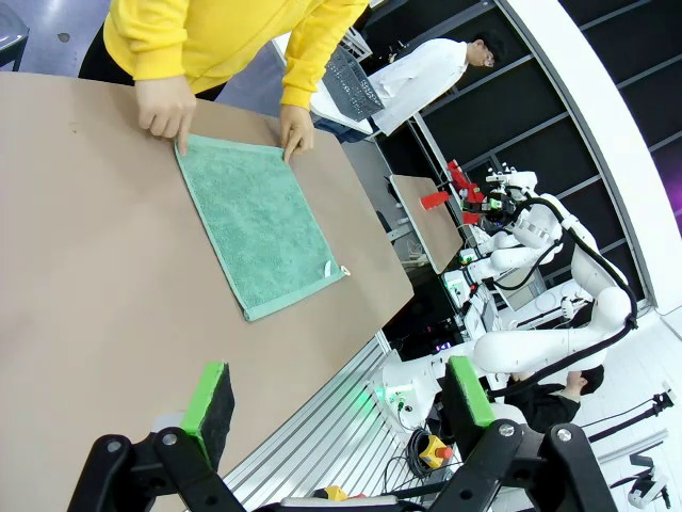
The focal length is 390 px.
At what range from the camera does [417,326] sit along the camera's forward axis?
2219 millimetres

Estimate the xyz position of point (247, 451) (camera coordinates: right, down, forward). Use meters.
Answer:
(-0.119, 0.244, 0.451)

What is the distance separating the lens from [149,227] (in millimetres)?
476

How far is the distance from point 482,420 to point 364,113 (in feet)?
5.130

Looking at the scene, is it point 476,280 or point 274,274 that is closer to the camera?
point 274,274

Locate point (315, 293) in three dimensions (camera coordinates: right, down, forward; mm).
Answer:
(-46, 61, 753)

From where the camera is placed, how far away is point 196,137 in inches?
24.92

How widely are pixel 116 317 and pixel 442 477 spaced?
1.102 meters

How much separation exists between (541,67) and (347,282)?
3.444 meters

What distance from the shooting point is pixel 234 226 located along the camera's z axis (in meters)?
0.627

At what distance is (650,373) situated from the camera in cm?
225.8

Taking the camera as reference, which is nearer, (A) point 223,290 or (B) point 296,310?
(A) point 223,290

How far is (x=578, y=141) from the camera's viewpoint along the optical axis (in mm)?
3094

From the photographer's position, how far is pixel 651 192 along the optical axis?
275.7cm

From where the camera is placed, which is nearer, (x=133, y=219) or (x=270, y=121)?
(x=133, y=219)

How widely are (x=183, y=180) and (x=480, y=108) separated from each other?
353.5cm

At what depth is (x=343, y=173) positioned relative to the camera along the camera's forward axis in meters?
1.162

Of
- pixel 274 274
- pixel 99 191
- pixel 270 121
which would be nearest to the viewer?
pixel 99 191

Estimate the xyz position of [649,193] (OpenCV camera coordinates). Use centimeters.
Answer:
(291.4, -64.9, 277.0)

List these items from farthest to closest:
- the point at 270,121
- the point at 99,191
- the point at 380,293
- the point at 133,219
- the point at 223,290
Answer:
the point at 380,293 → the point at 270,121 → the point at 223,290 → the point at 133,219 → the point at 99,191

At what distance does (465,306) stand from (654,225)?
2.363 meters

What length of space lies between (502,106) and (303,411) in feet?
11.584

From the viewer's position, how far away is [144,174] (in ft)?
1.640
